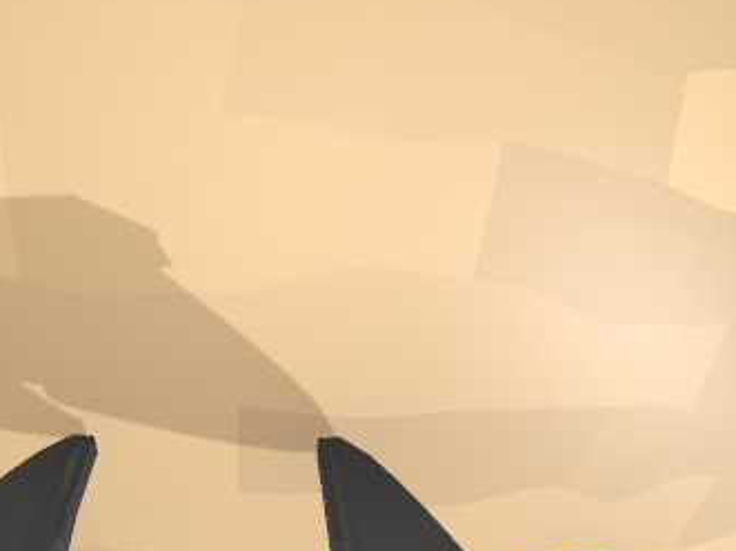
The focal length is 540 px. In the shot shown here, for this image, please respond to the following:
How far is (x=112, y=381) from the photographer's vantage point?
10.2 cm

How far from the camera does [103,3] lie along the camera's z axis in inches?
3.04

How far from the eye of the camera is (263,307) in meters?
0.101

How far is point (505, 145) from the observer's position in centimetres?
9.7

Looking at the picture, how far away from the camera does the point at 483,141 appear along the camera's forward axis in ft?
0.316
